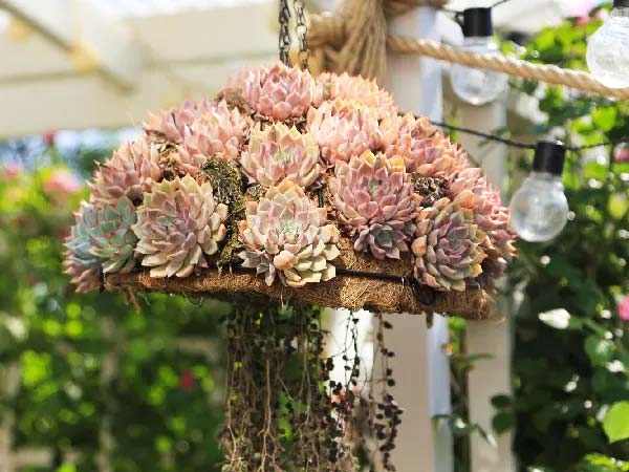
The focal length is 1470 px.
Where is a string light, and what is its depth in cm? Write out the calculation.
Location: (539, 186)
Edge pixels: (520, 142), (558, 234)
Apparent size = √((558 - 520)² + (234 - 142)²) = 100 px
Physical size ≈ 11.5 cm
Distance from the camera = focal length × physical size / apparent size = 1470 × 11.5 / 100 = 169.1 cm
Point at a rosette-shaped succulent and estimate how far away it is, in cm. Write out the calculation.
Location: (375, 204)
Edge pixels: (356, 156), (396, 258)
Apparent size = √((396 - 356)² + (258 - 156)²) = 110 px
Physical size ≈ 9.8 cm
Distance from the camera = focal length × physical size / apparent size = 1470 × 9.8 / 110 = 131.0 cm
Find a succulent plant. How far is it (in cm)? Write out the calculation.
Location: (487, 218)
Edge pixels: (467, 168), (505, 267)
Apparent size = √((505 - 467)² + (267 - 168)²) = 106 px
Physical size ≈ 10.1 cm
Distance from the camera = focal length × physical size / apparent size = 1470 × 10.1 / 106 = 140.1 cm
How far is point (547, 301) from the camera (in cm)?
198.0
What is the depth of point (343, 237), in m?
1.329
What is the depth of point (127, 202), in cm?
136.2
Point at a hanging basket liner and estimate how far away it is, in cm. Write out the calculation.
Location: (334, 292)
Edge pixels: (105, 279), (489, 295)
Apparent size = √((489 - 105)² + (295 - 279)²) = 384 px
Physical size ≈ 34.6 cm
Distance from the camera = focal length × physical size / apparent size = 1470 × 34.6 / 384 = 132.5 cm
